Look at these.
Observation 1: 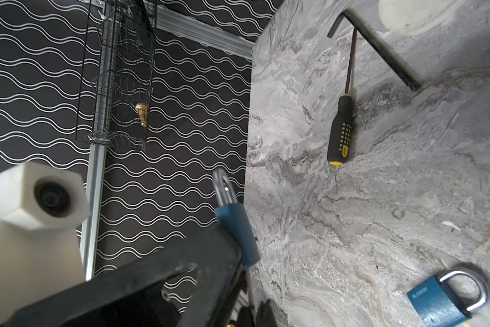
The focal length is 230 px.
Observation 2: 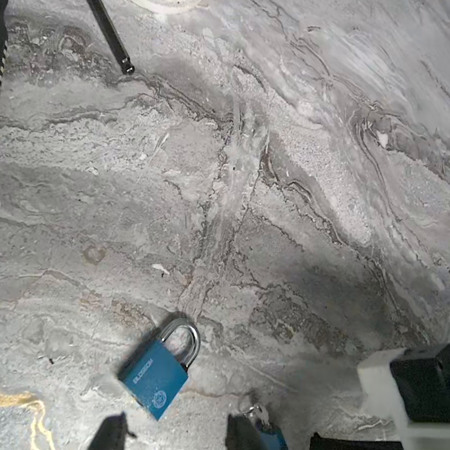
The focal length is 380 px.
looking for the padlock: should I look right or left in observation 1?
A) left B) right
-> B) right
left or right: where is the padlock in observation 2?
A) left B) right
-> A) left
